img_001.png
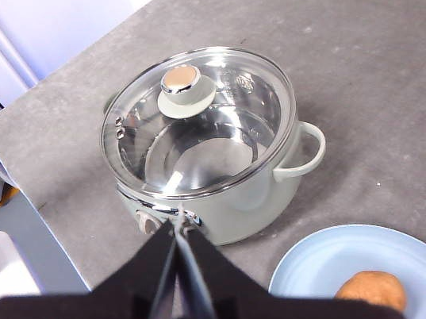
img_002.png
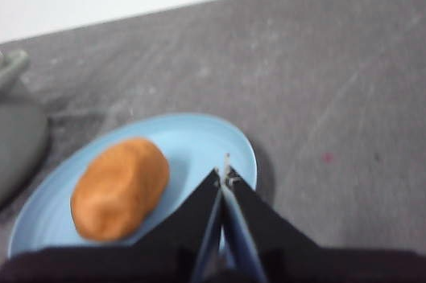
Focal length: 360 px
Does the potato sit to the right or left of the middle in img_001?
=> right
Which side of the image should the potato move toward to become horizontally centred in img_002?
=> right
